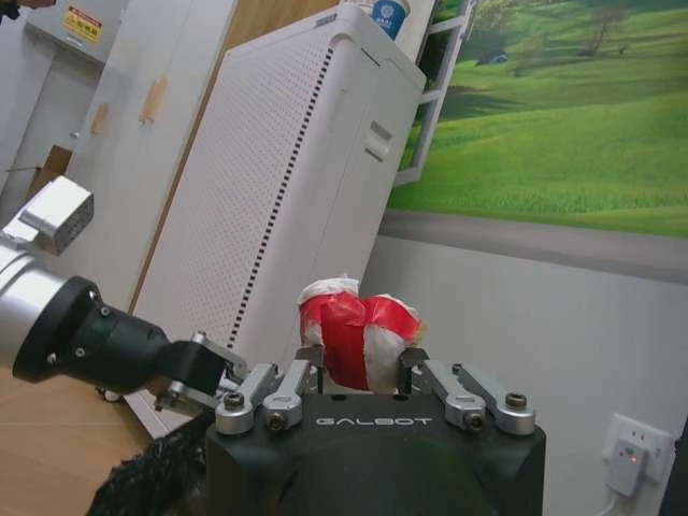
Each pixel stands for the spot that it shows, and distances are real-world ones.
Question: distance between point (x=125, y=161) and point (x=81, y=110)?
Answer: 1.752 meters.

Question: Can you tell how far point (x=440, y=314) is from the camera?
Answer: 1.071 meters.

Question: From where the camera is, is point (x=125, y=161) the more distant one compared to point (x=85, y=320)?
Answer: Yep.

